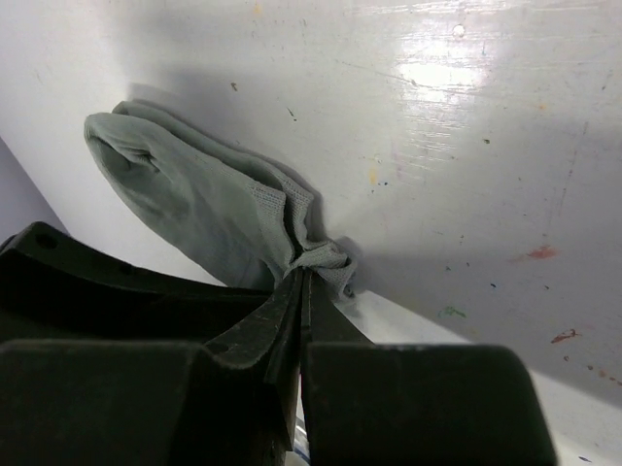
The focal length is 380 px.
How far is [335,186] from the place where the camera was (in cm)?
12.3

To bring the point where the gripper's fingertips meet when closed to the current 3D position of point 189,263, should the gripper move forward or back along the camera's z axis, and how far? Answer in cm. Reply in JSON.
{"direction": "forward", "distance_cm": 12.7}

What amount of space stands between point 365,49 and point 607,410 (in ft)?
0.38

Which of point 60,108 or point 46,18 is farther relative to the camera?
point 60,108

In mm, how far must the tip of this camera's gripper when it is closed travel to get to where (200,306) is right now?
50

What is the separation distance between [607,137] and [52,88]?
293 mm

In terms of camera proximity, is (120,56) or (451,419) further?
(120,56)

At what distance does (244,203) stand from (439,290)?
7.6 centimetres

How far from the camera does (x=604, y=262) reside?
8.2 centimetres

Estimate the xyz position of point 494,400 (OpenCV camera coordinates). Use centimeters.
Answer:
(1.4, 1.4, 3.1)

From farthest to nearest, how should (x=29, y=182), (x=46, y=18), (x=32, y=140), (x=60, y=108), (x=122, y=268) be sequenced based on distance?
(x=29, y=182) > (x=32, y=140) > (x=60, y=108) > (x=46, y=18) > (x=122, y=268)

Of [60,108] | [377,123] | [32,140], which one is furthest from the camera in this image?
[32,140]

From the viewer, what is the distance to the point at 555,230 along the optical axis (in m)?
0.09

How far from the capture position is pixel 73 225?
50.4 centimetres

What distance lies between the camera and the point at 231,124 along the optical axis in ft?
0.46

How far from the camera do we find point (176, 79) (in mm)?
146

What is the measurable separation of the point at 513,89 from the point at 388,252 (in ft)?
0.21

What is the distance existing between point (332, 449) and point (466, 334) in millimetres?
108

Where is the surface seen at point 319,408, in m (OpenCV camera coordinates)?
(0.000, 0.014, 0.031)

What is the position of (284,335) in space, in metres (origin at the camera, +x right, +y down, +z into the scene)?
(-0.008, 0.023, 0.084)

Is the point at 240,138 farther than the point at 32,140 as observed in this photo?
No

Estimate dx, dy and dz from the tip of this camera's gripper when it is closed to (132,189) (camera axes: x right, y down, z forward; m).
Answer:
(-0.089, -0.039, 0.043)

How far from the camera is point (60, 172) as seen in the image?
369 millimetres

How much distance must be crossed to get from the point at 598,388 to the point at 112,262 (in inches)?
7.03

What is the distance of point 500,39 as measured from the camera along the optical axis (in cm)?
7.0

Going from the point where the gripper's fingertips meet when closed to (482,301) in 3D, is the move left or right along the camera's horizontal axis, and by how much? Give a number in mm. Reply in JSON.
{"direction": "right", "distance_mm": 53}

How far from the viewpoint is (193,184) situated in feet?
0.54
